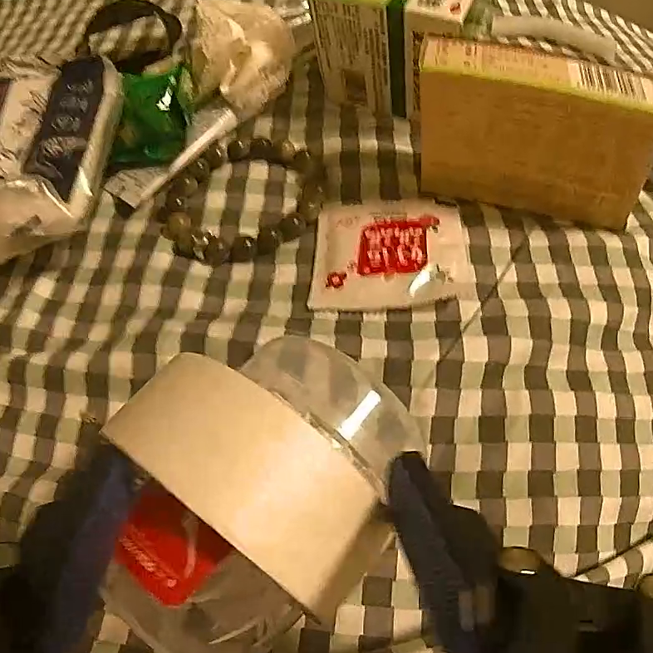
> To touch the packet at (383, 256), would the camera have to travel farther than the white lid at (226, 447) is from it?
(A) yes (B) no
A
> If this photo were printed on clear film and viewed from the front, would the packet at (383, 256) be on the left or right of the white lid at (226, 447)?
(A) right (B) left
A
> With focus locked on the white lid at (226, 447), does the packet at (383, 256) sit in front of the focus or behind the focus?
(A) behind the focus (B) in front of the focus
A
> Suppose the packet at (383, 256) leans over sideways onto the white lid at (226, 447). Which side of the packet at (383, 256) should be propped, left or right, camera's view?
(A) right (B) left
B
